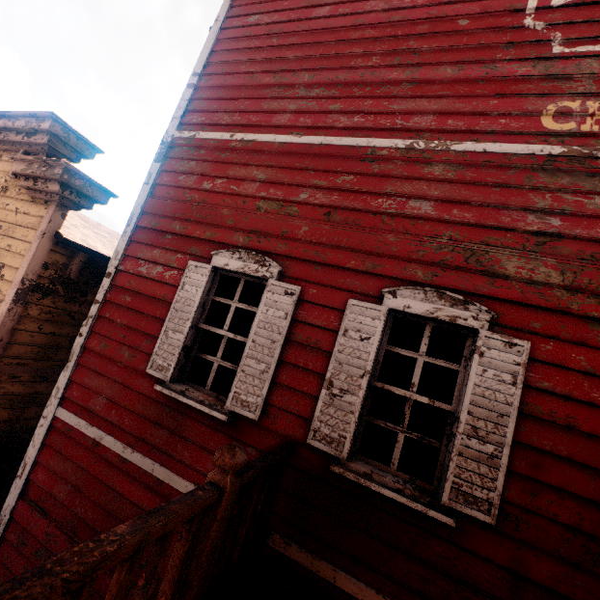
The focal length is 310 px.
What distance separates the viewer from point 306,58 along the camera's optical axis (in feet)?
13.3

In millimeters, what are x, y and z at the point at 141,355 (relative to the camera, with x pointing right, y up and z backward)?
(-1876, -656, -3645)

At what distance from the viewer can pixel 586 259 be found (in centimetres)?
251

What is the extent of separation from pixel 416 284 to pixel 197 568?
8.45 ft

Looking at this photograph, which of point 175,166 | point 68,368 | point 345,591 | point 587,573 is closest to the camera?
point 587,573

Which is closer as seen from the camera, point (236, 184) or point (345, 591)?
point (345, 591)

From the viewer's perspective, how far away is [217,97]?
14.3ft

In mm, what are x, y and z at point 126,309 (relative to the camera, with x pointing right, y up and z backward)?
(-2191, -116, -3900)

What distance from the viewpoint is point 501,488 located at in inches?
88.9

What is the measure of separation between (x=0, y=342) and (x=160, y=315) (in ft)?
9.10

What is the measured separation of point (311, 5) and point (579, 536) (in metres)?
6.30

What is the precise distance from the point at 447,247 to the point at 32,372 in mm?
6207

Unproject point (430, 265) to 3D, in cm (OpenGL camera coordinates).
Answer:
(122, 32, -287)

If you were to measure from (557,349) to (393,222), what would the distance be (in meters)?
1.72

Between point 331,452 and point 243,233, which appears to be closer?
point 331,452

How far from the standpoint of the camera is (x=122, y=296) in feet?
13.0

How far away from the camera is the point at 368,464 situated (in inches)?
105

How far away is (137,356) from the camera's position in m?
3.65

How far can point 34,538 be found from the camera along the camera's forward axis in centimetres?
346

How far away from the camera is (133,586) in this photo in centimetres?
298

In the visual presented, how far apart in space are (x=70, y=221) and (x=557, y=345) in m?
7.29

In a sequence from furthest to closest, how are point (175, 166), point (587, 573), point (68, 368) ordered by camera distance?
1. point (175, 166)
2. point (68, 368)
3. point (587, 573)

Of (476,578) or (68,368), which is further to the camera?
(68,368)
